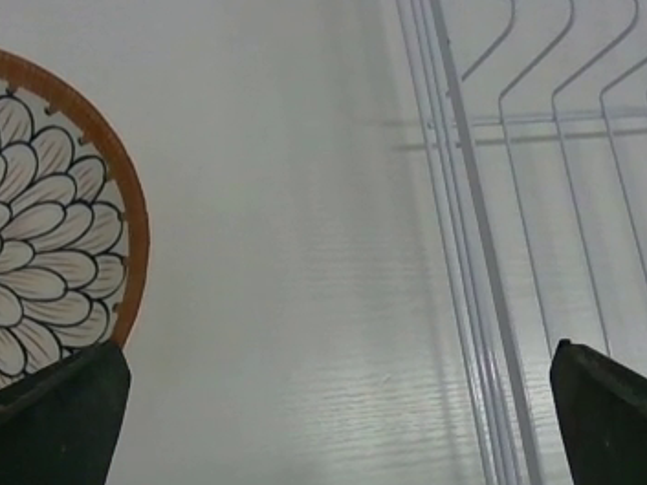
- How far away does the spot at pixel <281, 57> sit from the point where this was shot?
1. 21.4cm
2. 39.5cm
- 2.
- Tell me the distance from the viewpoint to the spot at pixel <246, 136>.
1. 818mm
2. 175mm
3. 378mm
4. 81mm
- 3.
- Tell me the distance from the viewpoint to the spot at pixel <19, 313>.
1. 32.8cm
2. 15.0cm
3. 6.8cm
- 1.
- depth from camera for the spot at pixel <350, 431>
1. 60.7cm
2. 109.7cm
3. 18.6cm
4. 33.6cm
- 4.
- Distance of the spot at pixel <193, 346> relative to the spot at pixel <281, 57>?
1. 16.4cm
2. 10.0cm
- 1.
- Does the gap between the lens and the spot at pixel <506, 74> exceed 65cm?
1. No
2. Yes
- 1.
